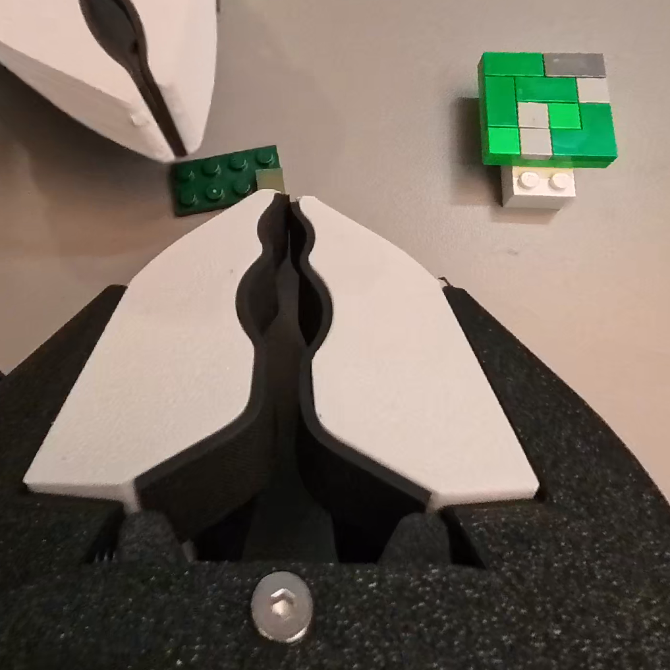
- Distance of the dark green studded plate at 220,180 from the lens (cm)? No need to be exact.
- Around 15 cm.
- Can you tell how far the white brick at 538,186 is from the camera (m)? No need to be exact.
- Around 0.14 m.
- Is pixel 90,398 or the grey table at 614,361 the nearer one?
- Pixel 90,398.
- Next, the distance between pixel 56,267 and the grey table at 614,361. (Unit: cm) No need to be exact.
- Around 15 cm.
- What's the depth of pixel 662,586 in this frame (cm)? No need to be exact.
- Around 6 cm.
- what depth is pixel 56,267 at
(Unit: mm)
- Around 147 mm.
